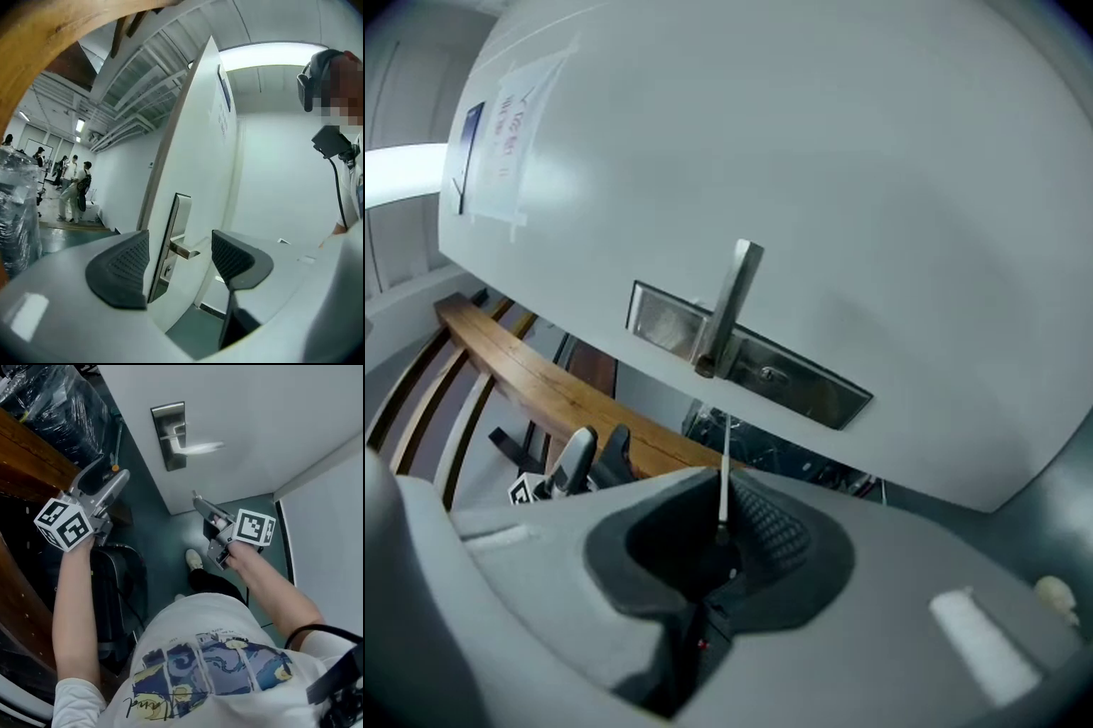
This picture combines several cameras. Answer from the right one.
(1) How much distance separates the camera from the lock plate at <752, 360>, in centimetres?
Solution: 23.9 centimetres
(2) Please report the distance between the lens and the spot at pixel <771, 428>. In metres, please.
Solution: 0.289 metres
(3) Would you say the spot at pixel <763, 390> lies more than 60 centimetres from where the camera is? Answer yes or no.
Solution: no
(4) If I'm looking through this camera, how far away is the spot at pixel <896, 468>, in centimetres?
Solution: 27.5 centimetres
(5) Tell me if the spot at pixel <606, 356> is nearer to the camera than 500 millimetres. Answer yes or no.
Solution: no
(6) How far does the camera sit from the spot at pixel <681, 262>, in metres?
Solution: 0.215 metres
